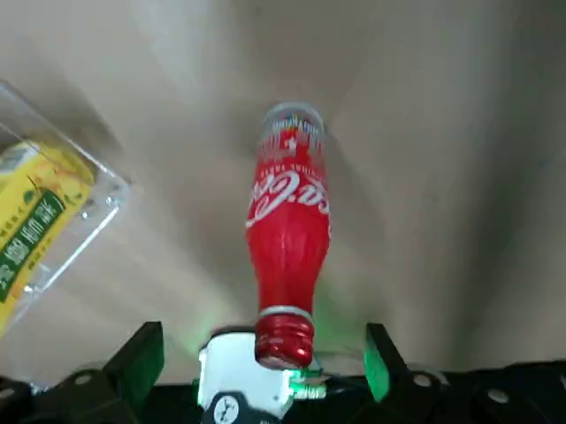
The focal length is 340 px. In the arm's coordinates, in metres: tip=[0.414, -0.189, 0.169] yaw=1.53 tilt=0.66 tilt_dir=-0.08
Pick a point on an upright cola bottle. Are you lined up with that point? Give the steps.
Upright cola bottle: at (288, 253)
Going straight down, the gripper lands at: (268, 301)
Offset right in the image ≈ 0.009 m
Offset up in the image ≈ 0.004 m
Image right, in the arm's axes = (cos(yaw), sin(yaw)) = (cos(1.53), sin(1.53)) = (0.041, 0.999)
Image up, in the arm's axes = (-sin(yaw), cos(yaw)) = (-0.999, 0.041)
Move = offset right × image right + offset up × image up = 0.009 × (0.041, 0.999) + 0.004 × (-0.999, 0.041) = (-0.004, 0.009) m
Target = tip + move = (0.414, -0.189) + (-0.004, 0.009) = (0.410, -0.180) m
Length of the move = √((-0.004)² + 0.009²) = 0.010 m
Lined up (within 0.02 m)? 0.010 < 0.02, so yes
